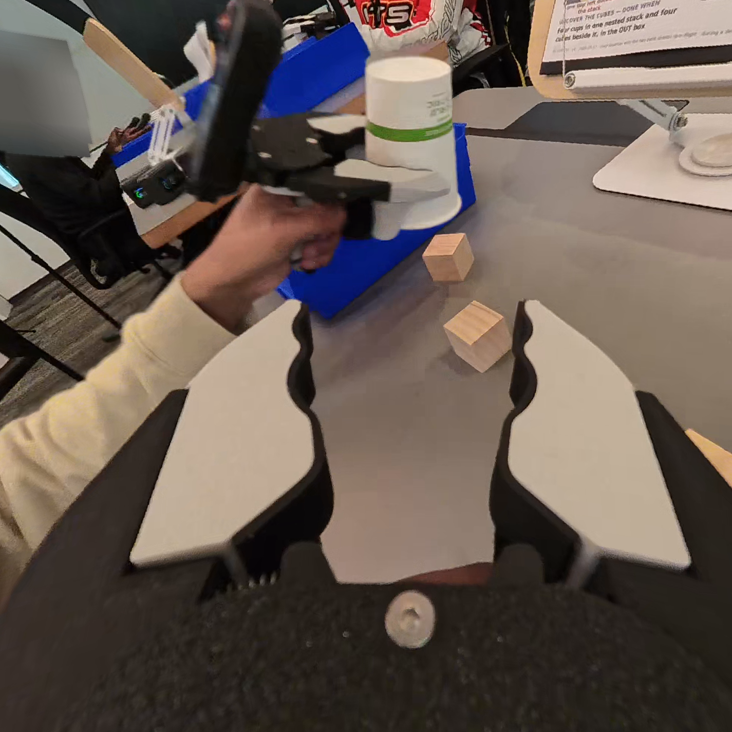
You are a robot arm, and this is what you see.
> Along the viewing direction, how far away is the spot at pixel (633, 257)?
353mm
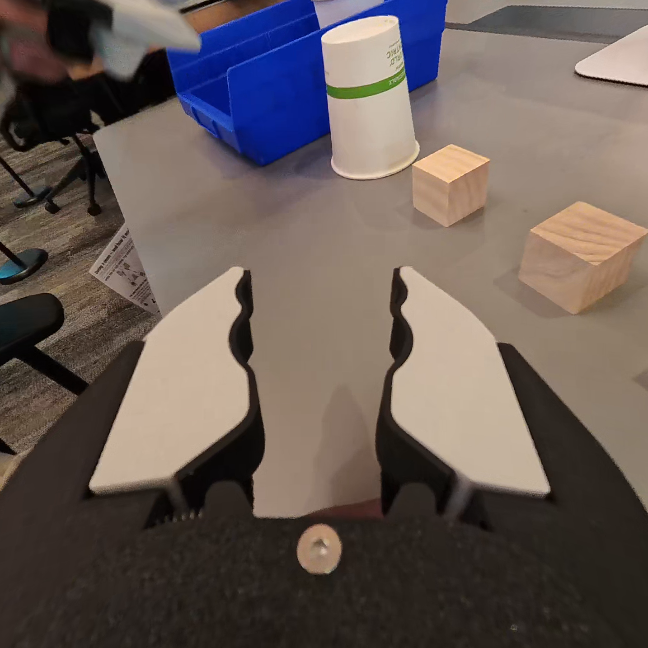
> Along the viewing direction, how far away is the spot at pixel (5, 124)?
1774mm
